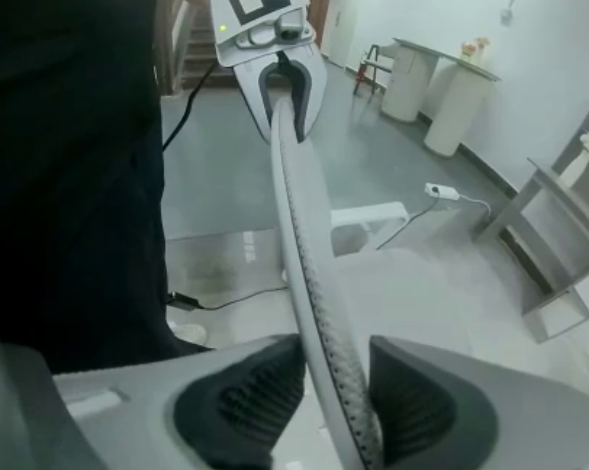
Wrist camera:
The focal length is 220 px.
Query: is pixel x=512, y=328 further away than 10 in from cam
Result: yes
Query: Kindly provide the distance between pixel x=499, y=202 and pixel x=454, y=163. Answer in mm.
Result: approximately 521 mm
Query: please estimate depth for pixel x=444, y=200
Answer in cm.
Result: approximately 112.9 cm
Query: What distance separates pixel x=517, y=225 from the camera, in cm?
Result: approximately 105.4 cm
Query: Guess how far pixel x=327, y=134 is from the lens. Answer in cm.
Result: approximately 153.9 cm
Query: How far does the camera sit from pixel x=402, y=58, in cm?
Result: approximately 155.8 cm
